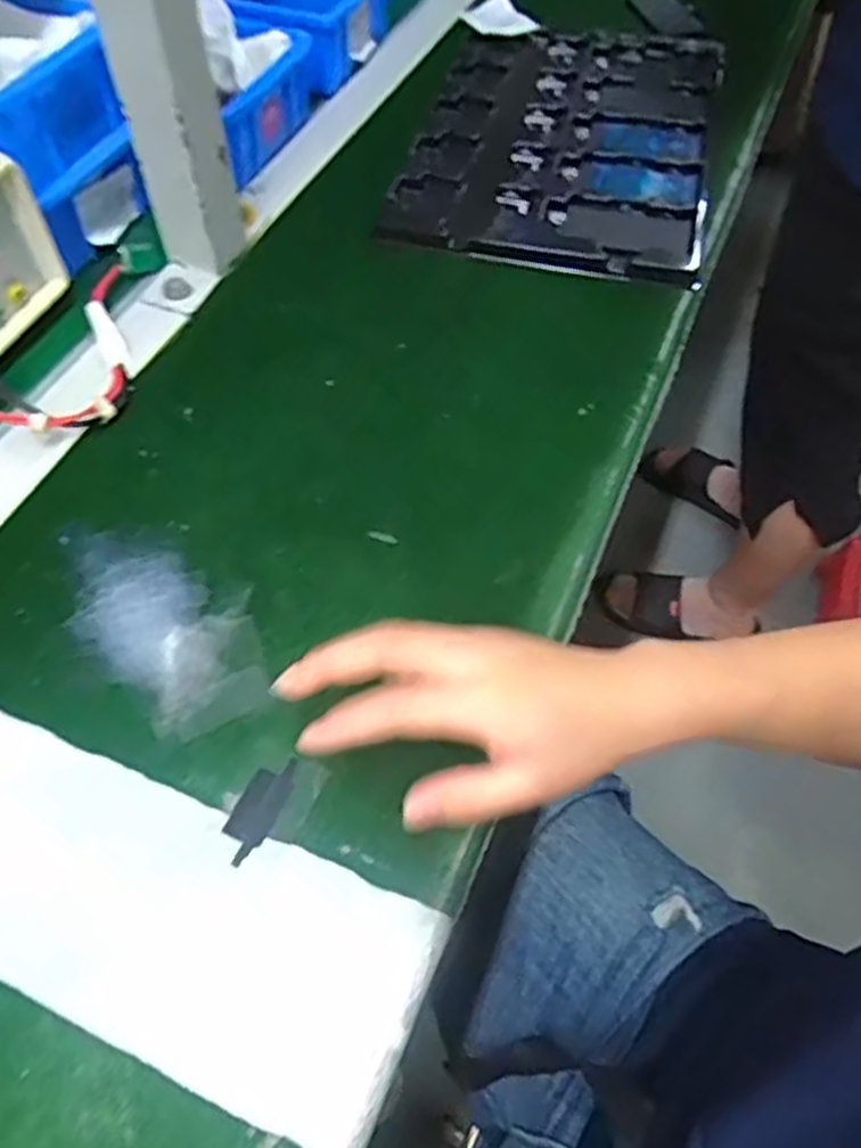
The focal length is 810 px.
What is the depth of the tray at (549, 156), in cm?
63.8
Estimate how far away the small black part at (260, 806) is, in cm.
35.5
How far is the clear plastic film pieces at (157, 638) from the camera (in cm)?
41.0
